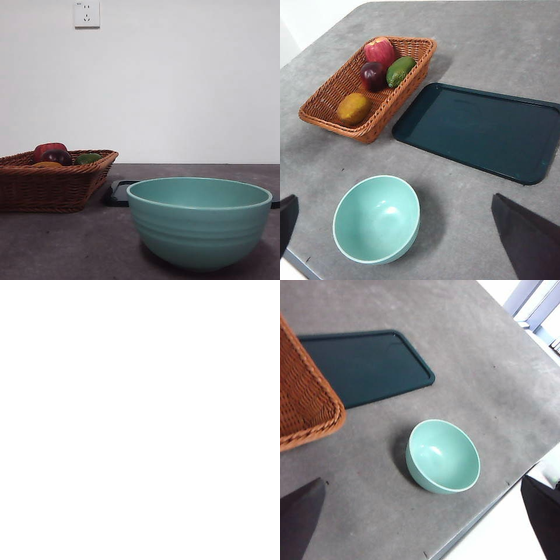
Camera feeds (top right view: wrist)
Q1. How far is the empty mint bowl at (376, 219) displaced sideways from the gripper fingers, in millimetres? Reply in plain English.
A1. Lining my fingers up with the empty mint bowl at (376, 219) takes a sideways move of 28 mm to the left.

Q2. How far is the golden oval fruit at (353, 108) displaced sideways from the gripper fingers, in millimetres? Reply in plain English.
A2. Lining my fingers up with the golden oval fruit at (353, 108) takes a sideways move of 80 mm to the left.

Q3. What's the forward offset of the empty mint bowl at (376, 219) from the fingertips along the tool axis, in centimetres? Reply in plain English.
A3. The gripper's remaining advance to be level with the empty mint bowl at (376, 219) is 21.4 cm.

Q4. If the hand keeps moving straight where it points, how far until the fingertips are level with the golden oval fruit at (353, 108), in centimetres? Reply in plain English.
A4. Looking down the gripper's axis, the fingertips are behind the golden oval fruit at (353, 108) by 39.2 cm.

